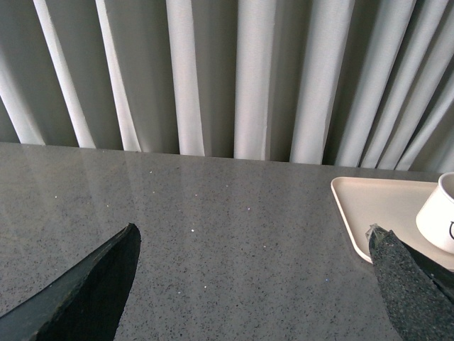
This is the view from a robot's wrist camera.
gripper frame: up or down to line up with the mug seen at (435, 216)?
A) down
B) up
A) down
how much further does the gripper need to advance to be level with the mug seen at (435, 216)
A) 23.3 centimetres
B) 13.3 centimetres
A) 23.3 centimetres
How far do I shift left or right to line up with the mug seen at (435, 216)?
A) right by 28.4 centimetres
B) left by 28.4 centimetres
A) right by 28.4 centimetres
